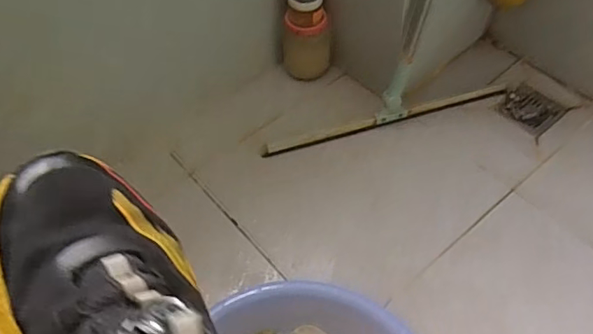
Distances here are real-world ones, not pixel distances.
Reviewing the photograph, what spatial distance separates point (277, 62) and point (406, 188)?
14.60 inches

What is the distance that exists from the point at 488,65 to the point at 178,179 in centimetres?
65.3

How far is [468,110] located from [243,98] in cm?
43.6

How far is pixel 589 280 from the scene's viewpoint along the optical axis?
832 mm

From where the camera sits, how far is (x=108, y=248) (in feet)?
0.86

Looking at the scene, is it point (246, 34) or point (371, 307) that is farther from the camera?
point (246, 34)

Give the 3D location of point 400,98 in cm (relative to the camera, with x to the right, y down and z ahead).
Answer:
(18.8, -12.4, 98.9)

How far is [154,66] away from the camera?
3.009ft

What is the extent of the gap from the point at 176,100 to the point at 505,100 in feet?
2.07

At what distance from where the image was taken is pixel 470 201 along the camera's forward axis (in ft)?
3.01

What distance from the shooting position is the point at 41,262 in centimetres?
25.7

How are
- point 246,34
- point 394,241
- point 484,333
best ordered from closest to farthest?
1. point 484,333
2. point 394,241
3. point 246,34

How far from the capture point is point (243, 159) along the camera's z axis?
98.8 centimetres

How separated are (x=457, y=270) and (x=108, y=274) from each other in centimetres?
69.5

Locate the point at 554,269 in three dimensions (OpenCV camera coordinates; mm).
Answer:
(393, 157, 839)

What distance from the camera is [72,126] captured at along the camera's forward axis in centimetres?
84.5

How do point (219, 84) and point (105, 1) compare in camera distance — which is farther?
point (219, 84)

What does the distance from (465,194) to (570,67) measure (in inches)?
15.69

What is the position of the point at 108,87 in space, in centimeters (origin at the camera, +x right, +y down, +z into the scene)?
(-30.0, -12.6, 87.0)

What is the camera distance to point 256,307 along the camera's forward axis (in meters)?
0.71

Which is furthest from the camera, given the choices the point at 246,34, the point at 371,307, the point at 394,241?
the point at 246,34

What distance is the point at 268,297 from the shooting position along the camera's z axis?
27.83 inches
